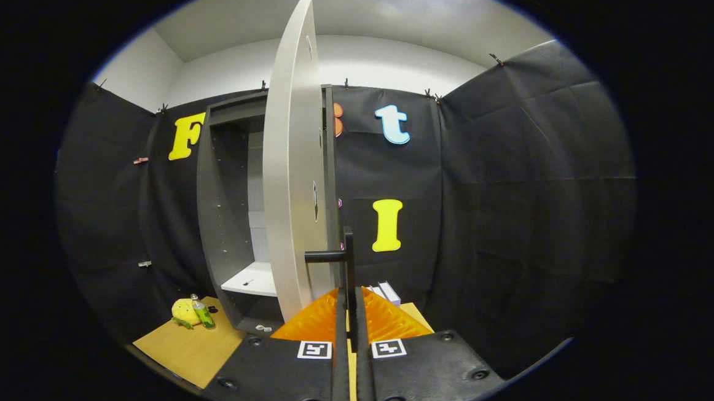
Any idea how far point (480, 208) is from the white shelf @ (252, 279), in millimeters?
967
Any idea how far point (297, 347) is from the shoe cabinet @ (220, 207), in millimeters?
601
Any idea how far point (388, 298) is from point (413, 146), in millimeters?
855
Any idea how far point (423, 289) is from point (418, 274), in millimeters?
135
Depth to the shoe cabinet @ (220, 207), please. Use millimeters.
513
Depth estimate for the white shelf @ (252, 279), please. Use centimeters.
51.3
